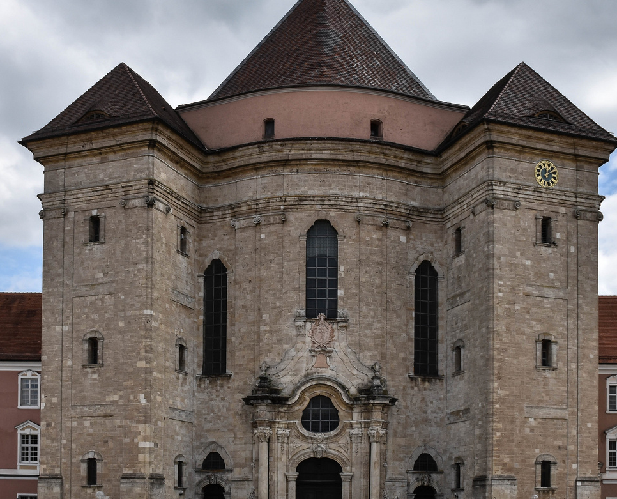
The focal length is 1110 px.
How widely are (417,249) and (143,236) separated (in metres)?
11.0

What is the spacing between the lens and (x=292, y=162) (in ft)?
143

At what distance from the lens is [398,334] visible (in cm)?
4334

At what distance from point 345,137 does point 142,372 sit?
12233mm

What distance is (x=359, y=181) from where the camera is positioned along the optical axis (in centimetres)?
4394

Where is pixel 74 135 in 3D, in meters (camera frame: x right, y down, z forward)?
(-8.96, -4.38, 42.65)

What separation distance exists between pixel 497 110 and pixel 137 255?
47.7 ft

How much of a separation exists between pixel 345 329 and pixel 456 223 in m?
6.11

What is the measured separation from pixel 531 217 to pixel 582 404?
710 centimetres

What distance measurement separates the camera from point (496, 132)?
41.0m

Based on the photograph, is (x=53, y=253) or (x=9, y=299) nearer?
(x=53, y=253)

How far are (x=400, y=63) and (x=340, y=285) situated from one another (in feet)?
40.1

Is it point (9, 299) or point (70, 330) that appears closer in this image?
point (70, 330)

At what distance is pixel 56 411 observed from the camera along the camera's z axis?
41070 millimetres

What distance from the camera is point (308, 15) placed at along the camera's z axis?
49.4m

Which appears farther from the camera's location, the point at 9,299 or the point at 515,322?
the point at 9,299

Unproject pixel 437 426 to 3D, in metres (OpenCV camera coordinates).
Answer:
(5.02, 6.87, 43.02)

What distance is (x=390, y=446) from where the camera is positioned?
42221 millimetres

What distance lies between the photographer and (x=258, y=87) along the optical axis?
46457mm

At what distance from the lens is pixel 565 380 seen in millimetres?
40416

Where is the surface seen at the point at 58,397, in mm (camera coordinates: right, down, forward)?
(-9245, 5479, 41136)
